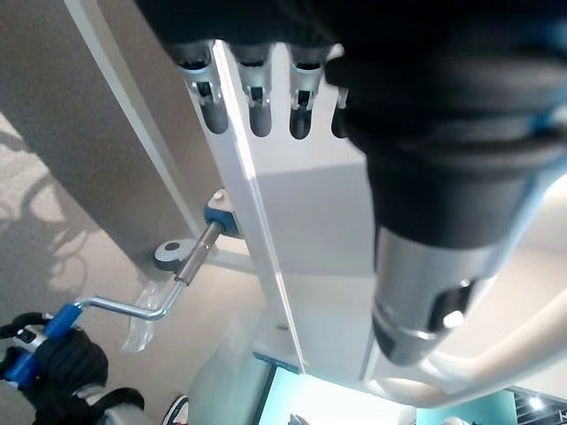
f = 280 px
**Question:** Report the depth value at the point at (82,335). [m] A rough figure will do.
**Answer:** 0.30 metres

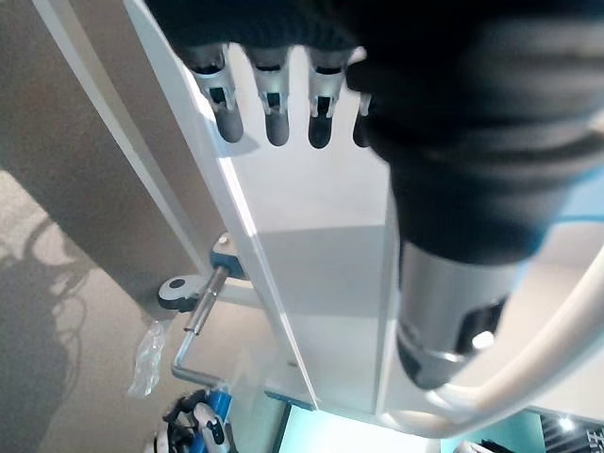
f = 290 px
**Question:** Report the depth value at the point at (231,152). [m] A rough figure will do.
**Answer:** 0.20 metres

